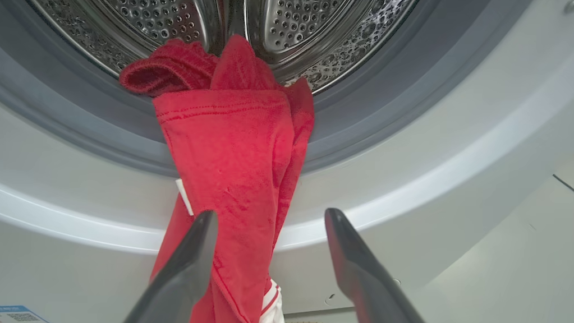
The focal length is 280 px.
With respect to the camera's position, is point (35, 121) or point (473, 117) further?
point (473, 117)

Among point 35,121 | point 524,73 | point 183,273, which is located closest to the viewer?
point 183,273

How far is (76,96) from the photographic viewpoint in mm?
145

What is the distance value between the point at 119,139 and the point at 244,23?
12.82 inches

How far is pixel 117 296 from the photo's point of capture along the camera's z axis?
0.237 m

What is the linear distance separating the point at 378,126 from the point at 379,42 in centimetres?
6.0

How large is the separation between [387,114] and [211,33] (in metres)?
0.338

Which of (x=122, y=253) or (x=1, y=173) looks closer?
(x=1, y=173)

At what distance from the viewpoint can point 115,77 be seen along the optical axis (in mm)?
194

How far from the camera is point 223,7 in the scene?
15.94 inches

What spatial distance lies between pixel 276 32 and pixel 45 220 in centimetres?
37.5

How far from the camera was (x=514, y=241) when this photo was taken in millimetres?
582

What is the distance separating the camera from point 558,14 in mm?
153

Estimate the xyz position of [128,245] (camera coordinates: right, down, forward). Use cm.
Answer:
(-12.0, 6.4, 19.3)

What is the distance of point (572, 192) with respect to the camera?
763 mm

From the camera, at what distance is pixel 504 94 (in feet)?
0.598

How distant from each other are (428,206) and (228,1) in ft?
1.233

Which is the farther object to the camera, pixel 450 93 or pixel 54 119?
pixel 450 93

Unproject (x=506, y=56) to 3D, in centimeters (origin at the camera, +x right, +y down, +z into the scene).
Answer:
(12.6, -6.0, 16.6)

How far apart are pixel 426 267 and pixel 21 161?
15.31 inches

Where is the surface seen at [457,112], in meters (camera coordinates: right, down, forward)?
(0.111, -0.031, 0.187)

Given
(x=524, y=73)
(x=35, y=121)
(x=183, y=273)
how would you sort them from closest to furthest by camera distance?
(x=183, y=273), (x=35, y=121), (x=524, y=73)

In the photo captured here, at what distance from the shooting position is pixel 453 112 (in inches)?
7.34
